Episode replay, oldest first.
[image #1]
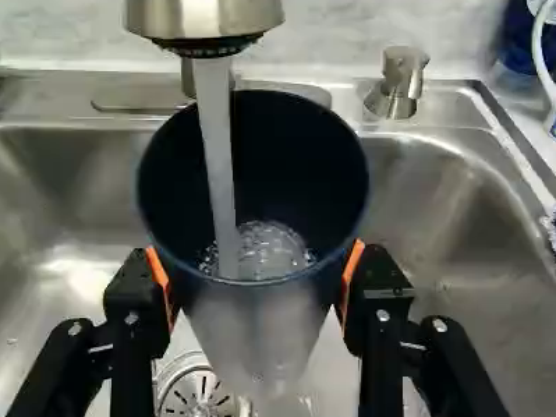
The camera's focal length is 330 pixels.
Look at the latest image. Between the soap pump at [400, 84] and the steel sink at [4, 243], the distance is 48.0 centimetres.
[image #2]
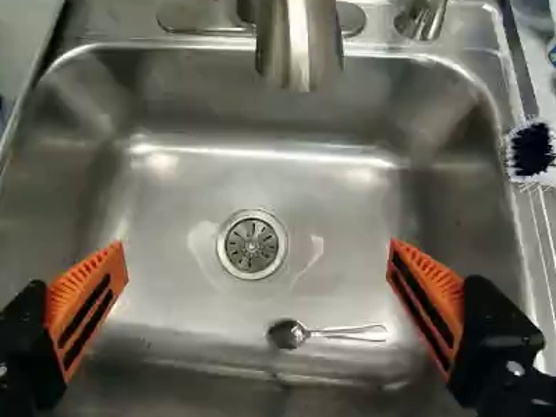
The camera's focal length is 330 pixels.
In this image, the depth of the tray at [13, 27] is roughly 43.8 centimetres.
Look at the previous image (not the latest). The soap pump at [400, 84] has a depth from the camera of 32.7 centimetres.
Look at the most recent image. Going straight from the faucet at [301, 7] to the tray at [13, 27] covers 44.4 centimetres.
